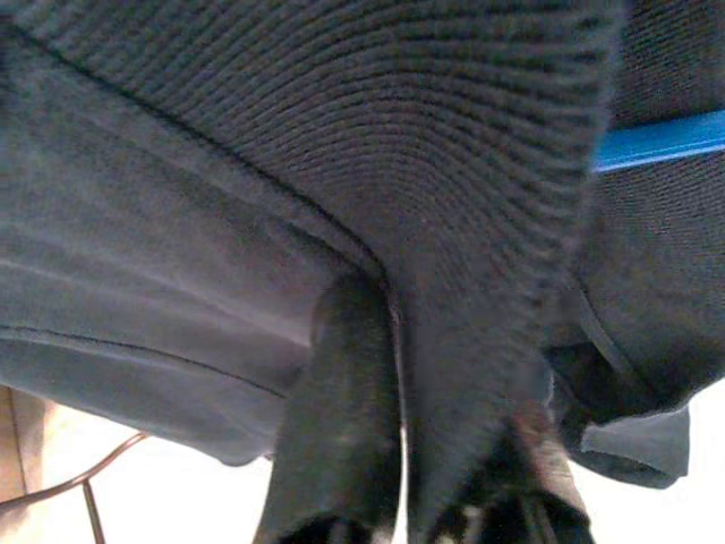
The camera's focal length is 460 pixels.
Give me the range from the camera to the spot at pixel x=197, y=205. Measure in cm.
approx. 8.1 cm
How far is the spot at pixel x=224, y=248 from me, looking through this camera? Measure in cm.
approx. 9.1 cm
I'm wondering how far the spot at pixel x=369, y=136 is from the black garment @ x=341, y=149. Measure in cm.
approx. 0.5 cm
